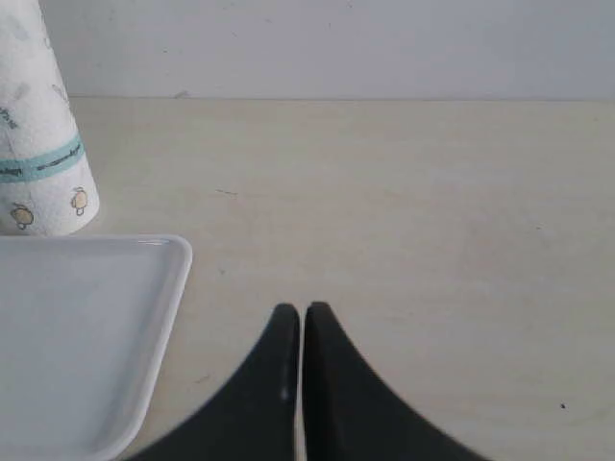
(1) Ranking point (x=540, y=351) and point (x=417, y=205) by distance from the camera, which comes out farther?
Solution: Point (x=417, y=205) sits farther back.
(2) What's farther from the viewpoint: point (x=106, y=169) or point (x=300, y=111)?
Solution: Farther: point (x=300, y=111)
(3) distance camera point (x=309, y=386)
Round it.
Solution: 4 inches, roughly.
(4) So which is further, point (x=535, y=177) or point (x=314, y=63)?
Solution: Looks like point (x=314, y=63).
